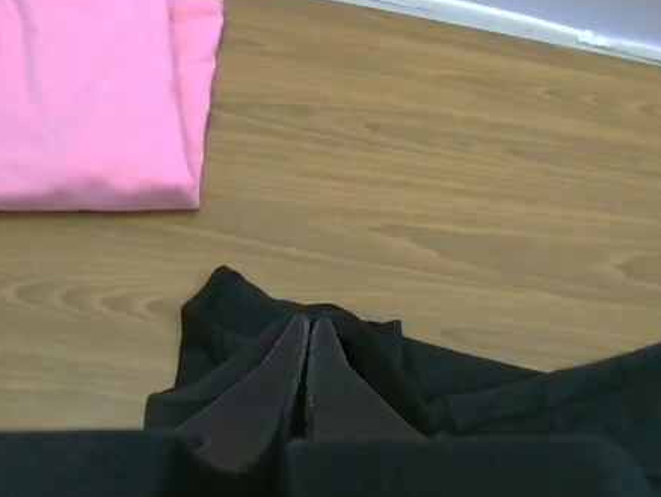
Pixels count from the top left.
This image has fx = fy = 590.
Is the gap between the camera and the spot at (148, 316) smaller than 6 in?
Nope.
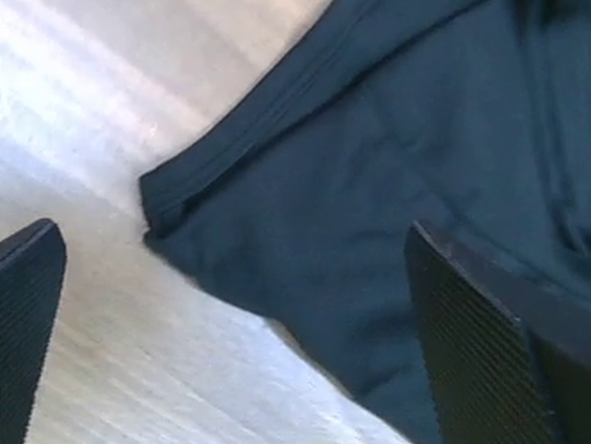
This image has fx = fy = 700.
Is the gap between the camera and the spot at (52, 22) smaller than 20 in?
Yep.
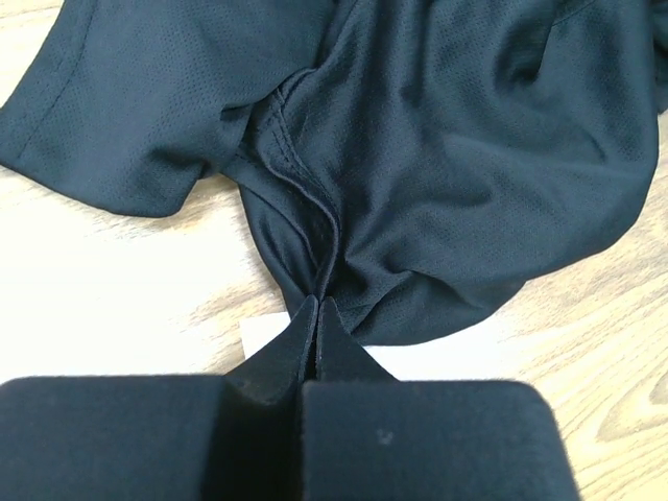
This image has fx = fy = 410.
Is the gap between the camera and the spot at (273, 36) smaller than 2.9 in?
Nope.
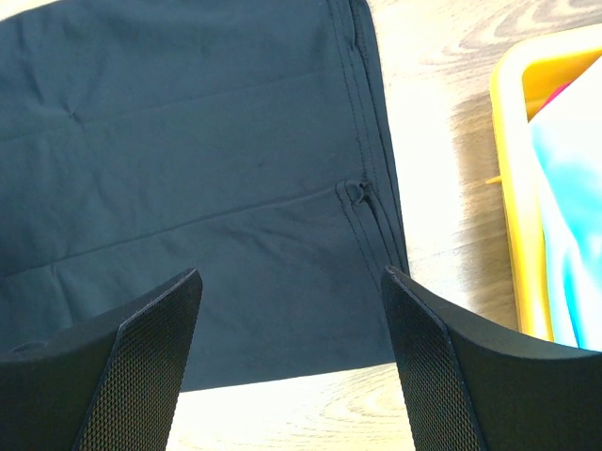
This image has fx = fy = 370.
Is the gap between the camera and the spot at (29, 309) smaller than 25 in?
Yep.
